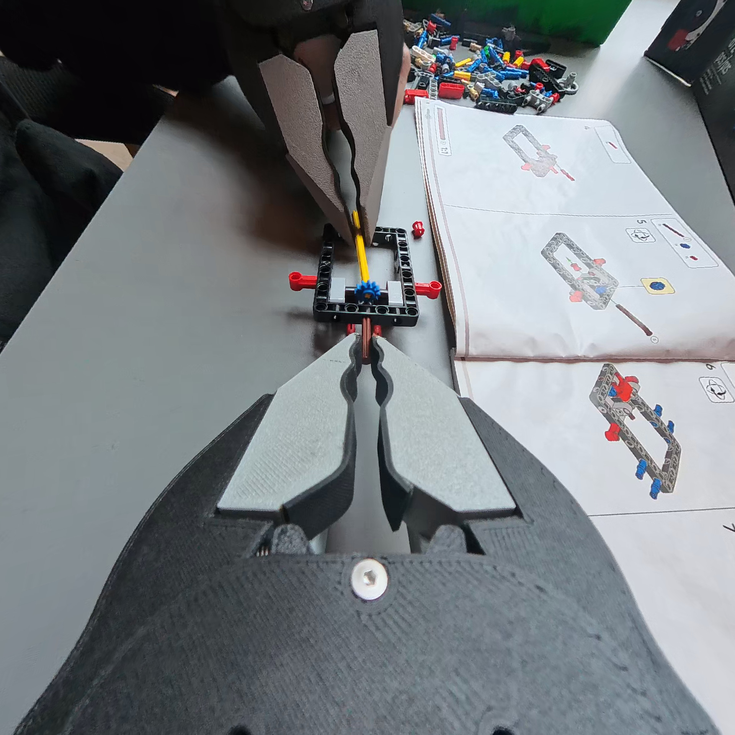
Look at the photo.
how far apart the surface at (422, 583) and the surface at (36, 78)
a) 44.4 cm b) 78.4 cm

a)

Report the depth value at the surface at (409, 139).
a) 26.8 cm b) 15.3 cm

a)

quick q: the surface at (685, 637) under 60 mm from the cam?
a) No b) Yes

a)

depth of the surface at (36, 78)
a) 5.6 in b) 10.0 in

b)

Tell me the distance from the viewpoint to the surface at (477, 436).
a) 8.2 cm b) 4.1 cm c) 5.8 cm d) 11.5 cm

a)

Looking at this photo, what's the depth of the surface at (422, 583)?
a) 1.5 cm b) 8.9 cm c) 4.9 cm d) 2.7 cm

c)

